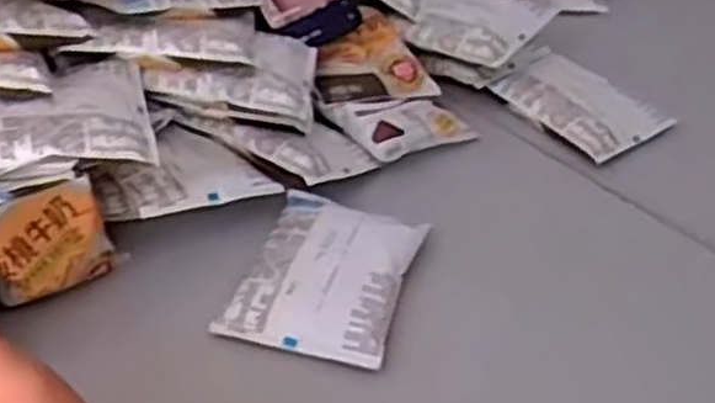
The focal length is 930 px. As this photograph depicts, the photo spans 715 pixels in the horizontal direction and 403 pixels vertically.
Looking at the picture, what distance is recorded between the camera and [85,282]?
564 mm

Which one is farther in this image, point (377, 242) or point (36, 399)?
point (377, 242)

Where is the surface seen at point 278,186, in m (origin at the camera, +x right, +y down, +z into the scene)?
(-0.053, -0.010, 0.619)

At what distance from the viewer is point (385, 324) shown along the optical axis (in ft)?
1.740

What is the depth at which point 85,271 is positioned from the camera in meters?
0.551

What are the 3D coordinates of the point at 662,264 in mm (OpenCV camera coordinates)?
(206, 42, 630)

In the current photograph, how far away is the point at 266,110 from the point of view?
0.620 meters

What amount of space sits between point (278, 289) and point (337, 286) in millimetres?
35

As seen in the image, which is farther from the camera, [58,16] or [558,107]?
[558,107]

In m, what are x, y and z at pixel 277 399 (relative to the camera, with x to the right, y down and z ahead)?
(-0.045, 0.113, 0.529)

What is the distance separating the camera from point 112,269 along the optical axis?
0.575m

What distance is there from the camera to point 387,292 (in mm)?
548

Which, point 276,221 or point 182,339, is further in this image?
point 276,221

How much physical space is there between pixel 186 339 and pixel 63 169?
119 millimetres

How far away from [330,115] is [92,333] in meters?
0.244

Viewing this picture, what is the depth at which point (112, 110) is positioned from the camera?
0.544m

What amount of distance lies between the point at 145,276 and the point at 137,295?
1.8cm

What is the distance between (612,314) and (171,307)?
0.303m

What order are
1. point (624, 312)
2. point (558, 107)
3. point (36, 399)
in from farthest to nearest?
1. point (558, 107)
2. point (624, 312)
3. point (36, 399)

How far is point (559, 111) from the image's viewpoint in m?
0.730

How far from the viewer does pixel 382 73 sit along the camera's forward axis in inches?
28.19

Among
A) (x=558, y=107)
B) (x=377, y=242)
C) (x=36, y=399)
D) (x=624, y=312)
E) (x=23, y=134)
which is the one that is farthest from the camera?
(x=558, y=107)

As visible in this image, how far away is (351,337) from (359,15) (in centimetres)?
30.1
